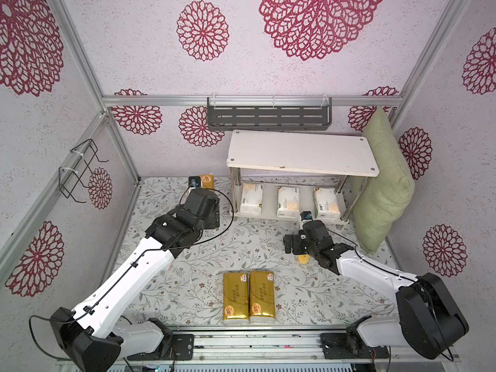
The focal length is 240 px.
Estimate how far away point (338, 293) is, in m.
0.867
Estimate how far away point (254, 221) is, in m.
1.071
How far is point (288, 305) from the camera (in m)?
0.841
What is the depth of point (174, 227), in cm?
48.8
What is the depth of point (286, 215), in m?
0.982
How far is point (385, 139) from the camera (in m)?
0.856
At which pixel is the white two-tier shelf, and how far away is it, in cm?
(346, 155), 82.6 cm
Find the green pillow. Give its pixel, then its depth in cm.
(381, 198), 77.6 cm
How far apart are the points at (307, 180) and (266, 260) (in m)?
0.510
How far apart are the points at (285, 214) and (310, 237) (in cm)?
26.8
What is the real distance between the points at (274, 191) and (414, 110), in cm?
62.1
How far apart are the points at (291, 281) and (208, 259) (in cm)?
32.9
